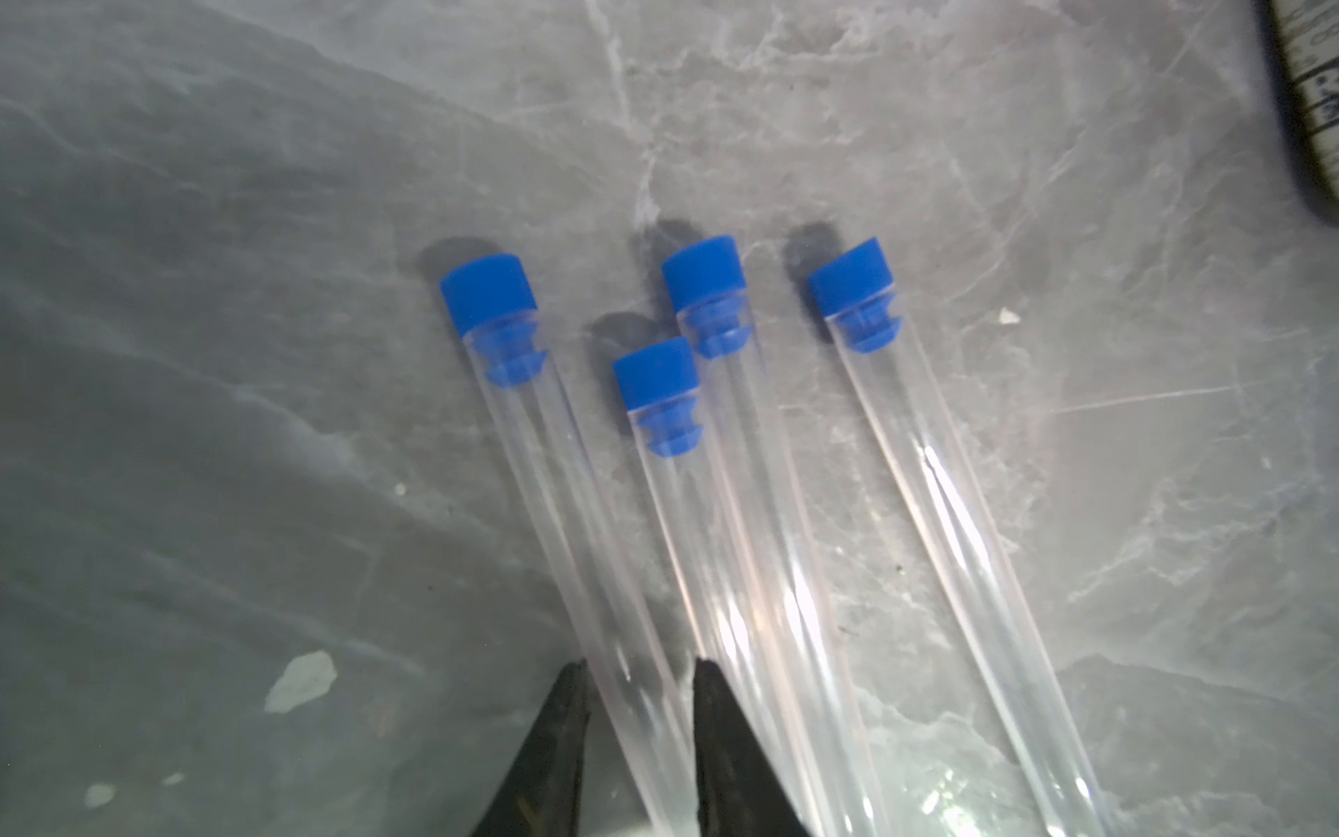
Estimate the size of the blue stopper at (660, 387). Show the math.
Actual size ≈ 2.1 cm
Edge pixels: (648, 347), (681, 454)
Size in the image = √((681 − 648)² + (454 − 347)²) = 112 px
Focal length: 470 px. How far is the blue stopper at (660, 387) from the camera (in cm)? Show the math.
Distance = focal length × actual size / size in the image = 470 × 2.1 / 112 = 8.8 cm
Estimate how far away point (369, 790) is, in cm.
9.2
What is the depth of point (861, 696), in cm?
11.2
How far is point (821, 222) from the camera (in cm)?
10.9
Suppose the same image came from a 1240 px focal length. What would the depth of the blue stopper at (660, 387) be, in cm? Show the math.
Distance = focal length × actual size / size in the image = 1240 × 2.1 / 112 = 23.2 cm
